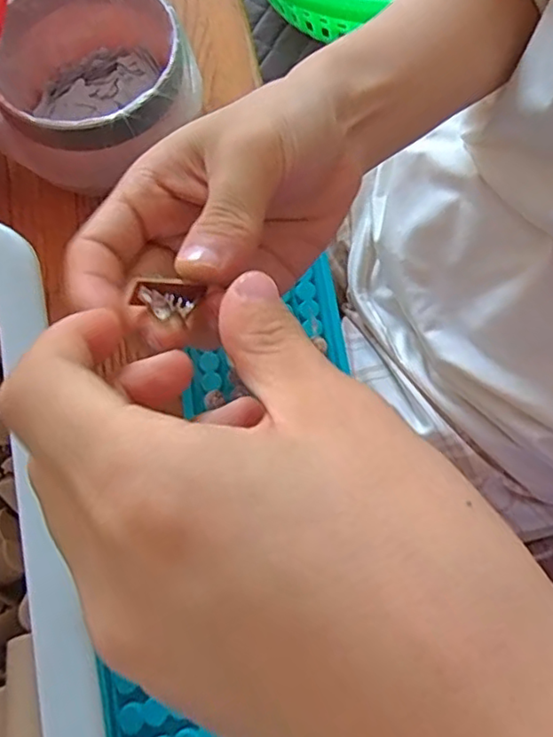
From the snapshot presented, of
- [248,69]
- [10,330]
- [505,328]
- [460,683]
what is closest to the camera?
[460,683]

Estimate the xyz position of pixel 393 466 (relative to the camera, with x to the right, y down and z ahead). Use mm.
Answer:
(20, 16, 115)

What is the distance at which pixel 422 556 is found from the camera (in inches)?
4.17

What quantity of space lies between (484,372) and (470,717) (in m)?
0.29

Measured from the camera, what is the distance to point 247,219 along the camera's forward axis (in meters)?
0.17

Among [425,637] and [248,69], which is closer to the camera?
[425,637]

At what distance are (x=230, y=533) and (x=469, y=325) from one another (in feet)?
0.95

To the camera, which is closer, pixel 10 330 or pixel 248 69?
pixel 10 330

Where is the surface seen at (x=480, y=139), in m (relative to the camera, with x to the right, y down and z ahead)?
(0.113, -0.128, 0.326)

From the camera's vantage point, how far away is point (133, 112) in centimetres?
30.9

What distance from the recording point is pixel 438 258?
1.204 ft

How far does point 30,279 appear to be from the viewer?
24.9 centimetres

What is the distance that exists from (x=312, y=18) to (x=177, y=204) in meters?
0.36

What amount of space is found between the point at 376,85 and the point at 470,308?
0.17 meters

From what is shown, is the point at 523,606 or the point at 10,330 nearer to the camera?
the point at 523,606

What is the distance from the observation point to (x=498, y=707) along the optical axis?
98 millimetres

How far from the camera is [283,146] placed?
0.18 meters

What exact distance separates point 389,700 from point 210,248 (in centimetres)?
11.0

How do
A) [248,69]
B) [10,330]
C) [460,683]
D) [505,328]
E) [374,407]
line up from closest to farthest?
1. [460,683]
2. [374,407]
3. [10,330]
4. [505,328]
5. [248,69]

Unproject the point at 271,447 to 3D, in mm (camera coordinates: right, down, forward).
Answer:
(-1, 13, 116)

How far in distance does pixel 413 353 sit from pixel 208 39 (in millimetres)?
269

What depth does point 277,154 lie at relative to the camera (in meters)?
0.18

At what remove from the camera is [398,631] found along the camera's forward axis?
101 millimetres
